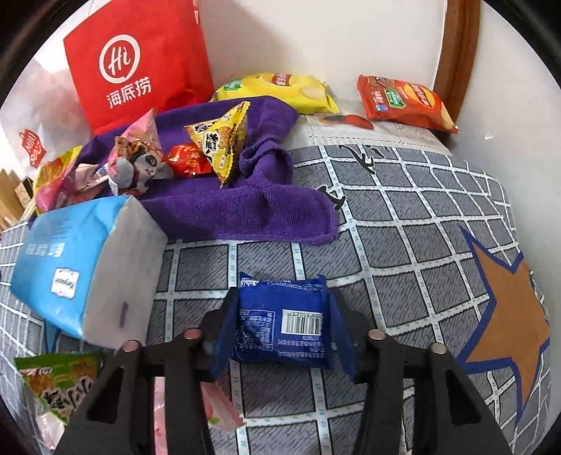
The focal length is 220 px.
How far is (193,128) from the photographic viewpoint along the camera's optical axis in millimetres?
173

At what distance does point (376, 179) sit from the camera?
0.180m

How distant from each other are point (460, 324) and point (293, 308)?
0.379 ft

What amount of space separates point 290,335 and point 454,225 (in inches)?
6.65

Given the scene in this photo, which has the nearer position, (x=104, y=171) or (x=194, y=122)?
(x=104, y=171)

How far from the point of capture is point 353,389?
0.292 feet

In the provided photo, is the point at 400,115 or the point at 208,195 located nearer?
the point at 208,195

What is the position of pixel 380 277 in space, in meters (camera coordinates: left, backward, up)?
(-0.060, -0.125, -0.025)

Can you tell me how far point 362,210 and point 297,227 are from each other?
2.16 inches

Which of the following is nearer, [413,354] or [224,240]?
[413,354]

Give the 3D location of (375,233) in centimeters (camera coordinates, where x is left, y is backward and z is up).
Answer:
(-6.4, -14.4, 0.3)

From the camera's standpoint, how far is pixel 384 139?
0.242 metres

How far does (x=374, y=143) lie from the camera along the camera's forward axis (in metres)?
0.233

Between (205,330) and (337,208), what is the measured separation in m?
0.122

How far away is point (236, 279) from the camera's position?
0.428ft

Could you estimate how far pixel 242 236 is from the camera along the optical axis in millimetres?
145

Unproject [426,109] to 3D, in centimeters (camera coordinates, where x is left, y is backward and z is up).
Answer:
(-24.3, -26.2, 22.0)

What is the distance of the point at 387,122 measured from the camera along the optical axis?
28.7cm

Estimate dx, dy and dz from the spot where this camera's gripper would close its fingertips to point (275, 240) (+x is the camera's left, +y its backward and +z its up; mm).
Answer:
(7, -17, 34)

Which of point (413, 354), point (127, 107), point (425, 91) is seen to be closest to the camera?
point (413, 354)

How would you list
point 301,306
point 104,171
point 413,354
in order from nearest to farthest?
point 413,354
point 301,306
point 104,171

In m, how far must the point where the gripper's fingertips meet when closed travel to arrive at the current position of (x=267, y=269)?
0.021

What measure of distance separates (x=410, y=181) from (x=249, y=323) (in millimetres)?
189

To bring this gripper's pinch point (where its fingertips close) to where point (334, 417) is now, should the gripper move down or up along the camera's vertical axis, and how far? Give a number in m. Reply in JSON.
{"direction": "down", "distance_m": 0.057}

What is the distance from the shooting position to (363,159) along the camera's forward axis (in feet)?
0.639

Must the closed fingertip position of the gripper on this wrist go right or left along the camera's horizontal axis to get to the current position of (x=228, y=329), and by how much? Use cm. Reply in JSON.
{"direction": "left", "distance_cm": 2.5}

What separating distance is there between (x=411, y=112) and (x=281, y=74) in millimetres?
226
